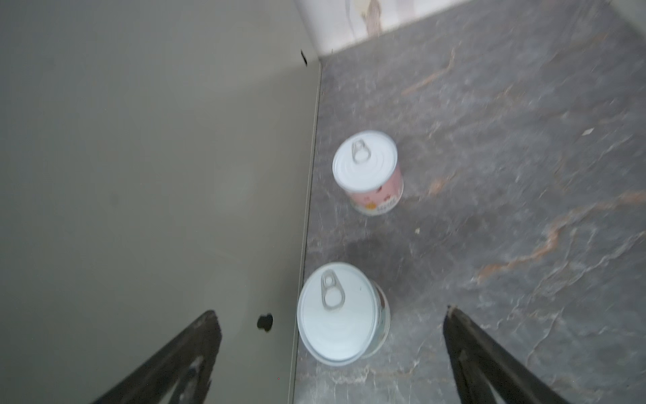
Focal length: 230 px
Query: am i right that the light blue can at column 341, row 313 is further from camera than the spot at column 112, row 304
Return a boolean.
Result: True
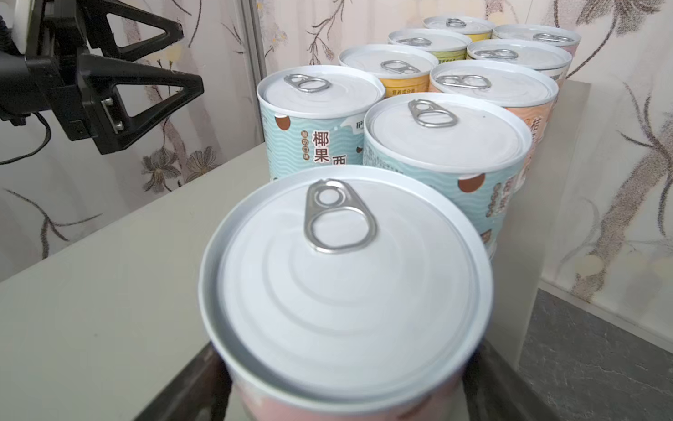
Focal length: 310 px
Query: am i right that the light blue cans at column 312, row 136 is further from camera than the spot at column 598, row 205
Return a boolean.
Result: False
